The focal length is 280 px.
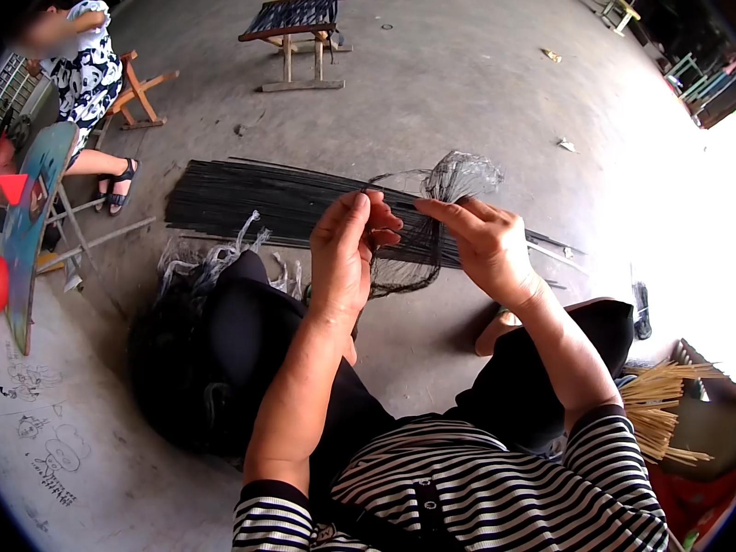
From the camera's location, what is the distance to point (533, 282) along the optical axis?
249 millimetres

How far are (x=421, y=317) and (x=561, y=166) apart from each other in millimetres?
755

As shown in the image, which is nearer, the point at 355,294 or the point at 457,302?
the point at 355,294

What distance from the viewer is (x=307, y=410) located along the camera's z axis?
0.911ft

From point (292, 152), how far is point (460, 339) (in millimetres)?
736

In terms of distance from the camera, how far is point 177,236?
0.746 m

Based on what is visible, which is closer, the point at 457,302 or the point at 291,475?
the point at 291,475

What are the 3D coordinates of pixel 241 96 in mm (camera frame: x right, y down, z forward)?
(-478, -674, 832)

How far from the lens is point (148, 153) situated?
0.810 meters

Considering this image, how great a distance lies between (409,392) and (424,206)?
1.932 ft

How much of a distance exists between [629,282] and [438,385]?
86.4 centimetres

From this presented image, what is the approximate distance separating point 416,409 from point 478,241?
60.8 cm

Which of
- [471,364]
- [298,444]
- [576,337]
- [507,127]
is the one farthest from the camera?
[507,127]

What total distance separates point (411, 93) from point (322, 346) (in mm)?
913

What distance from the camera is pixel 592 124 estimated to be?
2.702ft

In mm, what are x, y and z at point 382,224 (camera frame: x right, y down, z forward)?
(15, -52, 282)

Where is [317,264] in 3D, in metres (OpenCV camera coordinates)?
(-0.048, -0.011, 0.270)

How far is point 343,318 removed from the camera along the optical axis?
27.6 cm

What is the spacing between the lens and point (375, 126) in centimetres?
78.4

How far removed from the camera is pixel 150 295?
2.450 ft

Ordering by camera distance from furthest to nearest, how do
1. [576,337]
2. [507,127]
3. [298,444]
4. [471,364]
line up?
[507,127], [471,364], [298,444], [576,337]

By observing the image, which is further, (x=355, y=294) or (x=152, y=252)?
(x=152, y=252)

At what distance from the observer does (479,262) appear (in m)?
0.245
